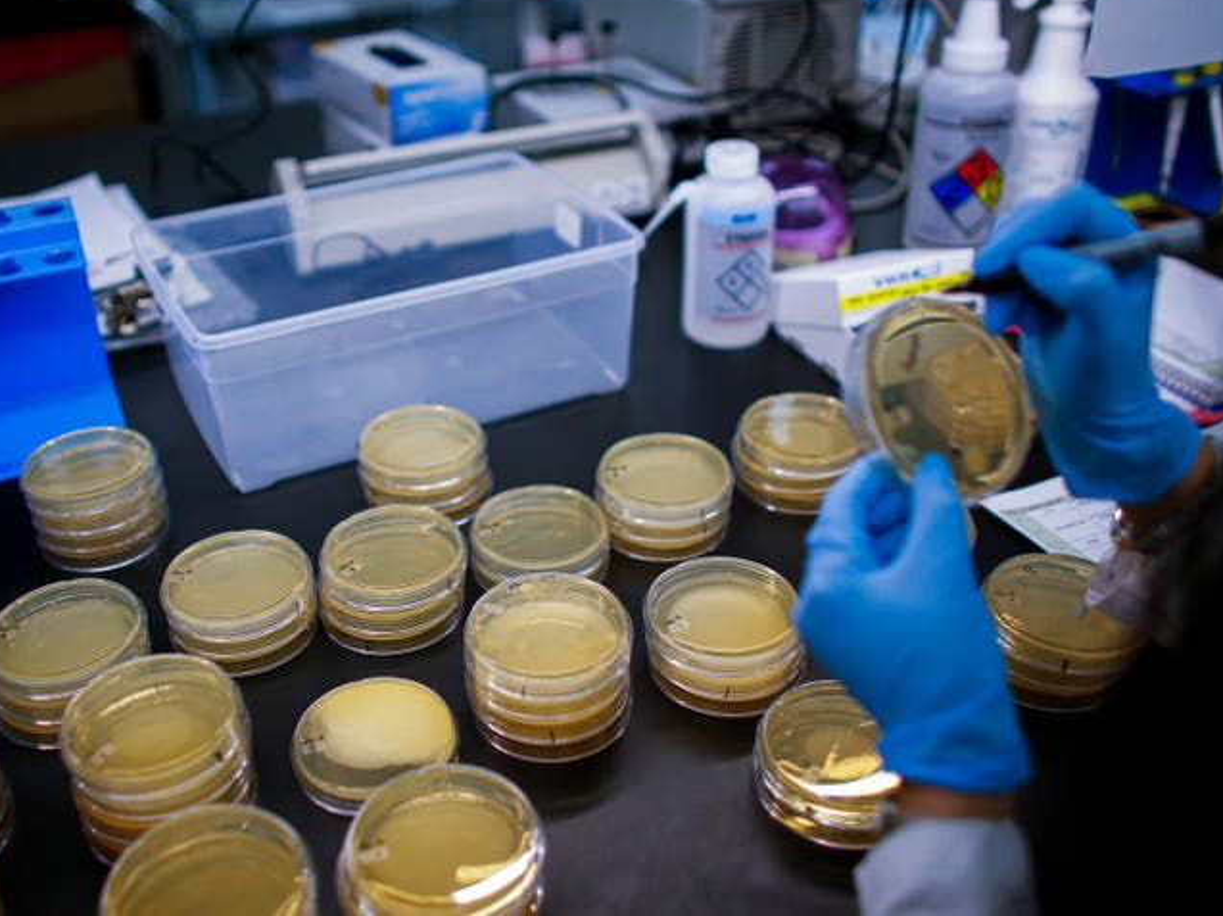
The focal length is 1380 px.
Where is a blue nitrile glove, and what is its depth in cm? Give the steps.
Location: (912, 628)
Opposite edges: (855, 463), (974, 790)
Apparent size = √((974 - 855)² + (790 - 463)²) = 348 px
Actual size ≈ 15.3 cm
Distance = focal length · actual size / apparent size = 1380 · 15.3 / 348 = 60.7 cm
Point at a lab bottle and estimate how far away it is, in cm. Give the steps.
Location: (728, 248)
Opposite edges: (724, 348), (734, 141)
Apparent size = √((734 - 724)² + (348 - 141)²) = 207 px
Actual size ≈ 14.9 cm
Distance = focal length · actual size / apparent size = 1380 · 14.9 / 207 = 99.3 cm
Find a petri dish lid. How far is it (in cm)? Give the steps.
Location: (939, 394)
Opposite edges: (866, 323), (1018, 469)
Apparent size = √((1018 - 866)² + (469 - 323)²) = 211 px
Actual size ≈ 10.2 cm
Distance = focal length · actual size / apparent size = 1380 · 10.2 / 211 = 66.7 cm
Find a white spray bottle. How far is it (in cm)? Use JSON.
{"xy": [1055, 73], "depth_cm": 101.2}
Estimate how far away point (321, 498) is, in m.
0.892
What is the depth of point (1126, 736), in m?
0.597
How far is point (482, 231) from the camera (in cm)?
111.7
